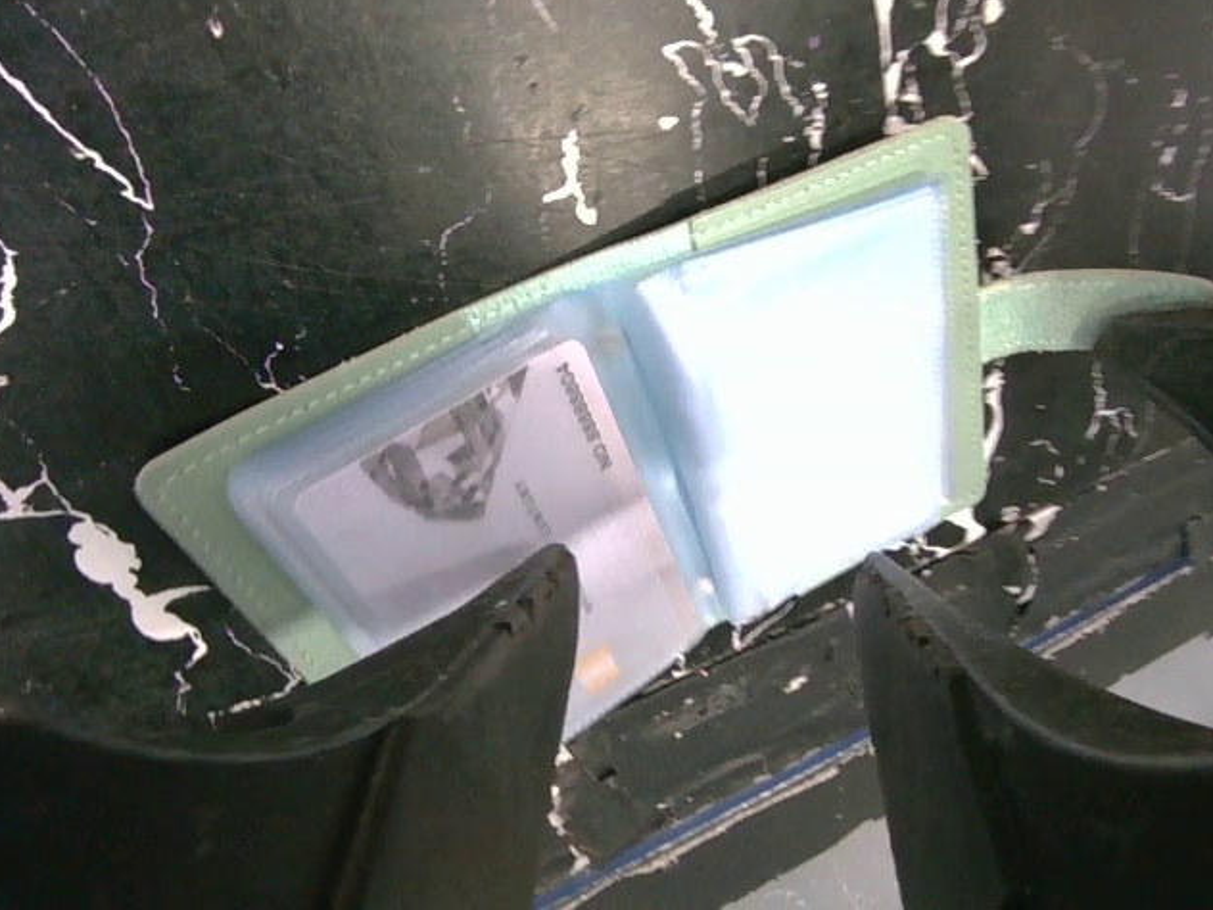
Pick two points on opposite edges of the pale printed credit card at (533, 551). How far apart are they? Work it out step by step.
Physical span ≈ 5.7 cm
Opposite edges: (377, 642), (645, 488)
Span in the image = √((645 − 377)² + (642 − 488)²) = 309 px
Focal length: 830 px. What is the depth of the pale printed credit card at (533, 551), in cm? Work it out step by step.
Depth = focal length × physical span ÷ span in the image = 830 × 5.7 ÷ 309 = 15.3 cm
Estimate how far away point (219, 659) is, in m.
0.16
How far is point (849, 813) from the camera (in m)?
0.30
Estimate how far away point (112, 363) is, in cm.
12.5
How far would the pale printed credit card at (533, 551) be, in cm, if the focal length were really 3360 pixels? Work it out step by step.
Depth = focal length × physical span ÷ span in the image = 3360 × 5.7 ÷ 309 = 62.0 cm
